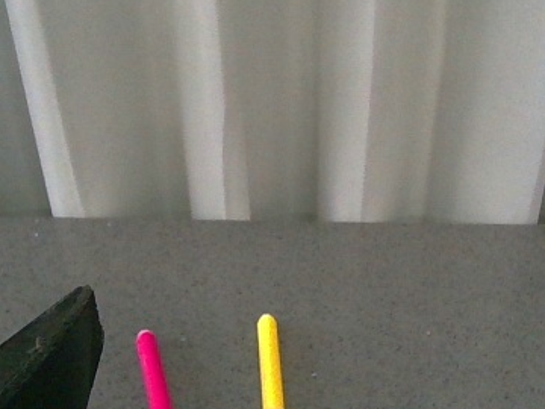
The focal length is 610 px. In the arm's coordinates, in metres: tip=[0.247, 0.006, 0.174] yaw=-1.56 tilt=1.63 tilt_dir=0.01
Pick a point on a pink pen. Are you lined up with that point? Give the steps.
Pink pen: at (158, 403)
Going straight down, the gripper lands: below the picture
Gap right in the picture ≈ -0.108 m
Gap up in the picture ≈ 0.223 m
Picture right, in the arm's axes = (cos(yaw), sin(yaw)) = (cos(-1.56), sin(-1.56)) = (0.011, -1.000)
Picture up, in the arm's axes = (-sin(yaw), cos(yaw)) = (1.000, 0.011)
Move = gap right · picture right + gap up · picture up = -0.108 · (0.011, -1.000) + 0.223 · (1.000, 0.011) = (0.222, 0.110) m
Target = tip + move = (0.247, 0.006) + (0.222, 0.110) = (0.469, 0.116) m
Length of the move = √(0.222² + 0.110²) = 0.248 m
Lined up (within 0.02 m)? 0.248 ≥ 0.02, so no
